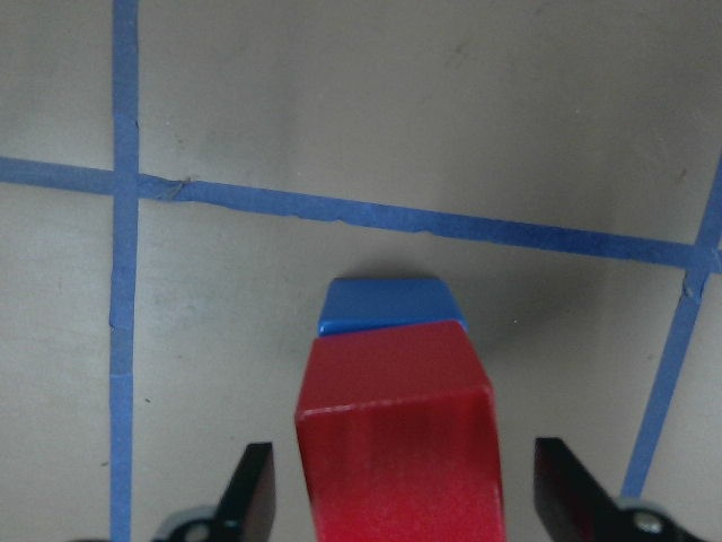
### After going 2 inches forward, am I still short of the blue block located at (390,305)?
no

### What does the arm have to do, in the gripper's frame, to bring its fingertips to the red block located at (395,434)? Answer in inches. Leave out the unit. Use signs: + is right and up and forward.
[-0.1, 0.8, -1.1]

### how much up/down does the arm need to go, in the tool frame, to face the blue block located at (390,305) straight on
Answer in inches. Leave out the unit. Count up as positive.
1.6

